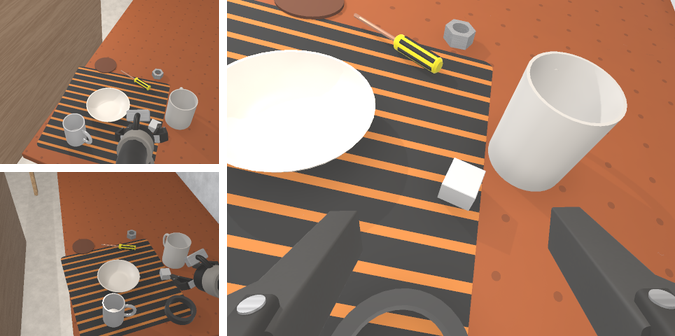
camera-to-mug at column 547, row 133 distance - 235mm.
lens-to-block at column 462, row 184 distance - 259mm.
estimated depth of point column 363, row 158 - 286mm.
